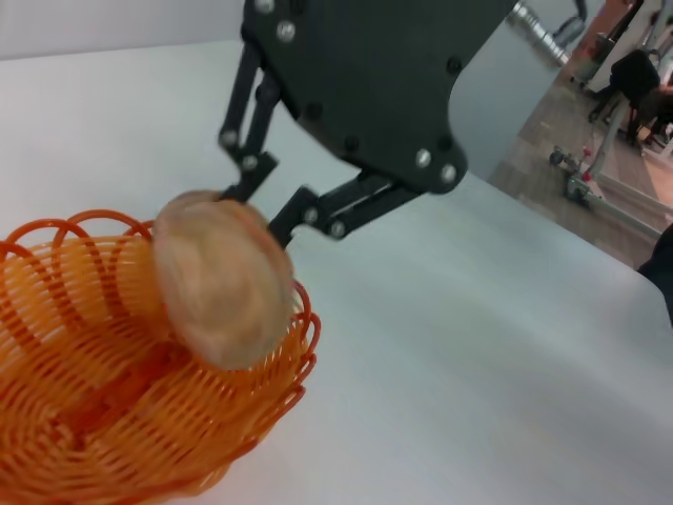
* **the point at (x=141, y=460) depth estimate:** 24 cm
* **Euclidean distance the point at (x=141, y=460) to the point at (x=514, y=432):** 21 cm
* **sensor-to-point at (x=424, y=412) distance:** 34 cm
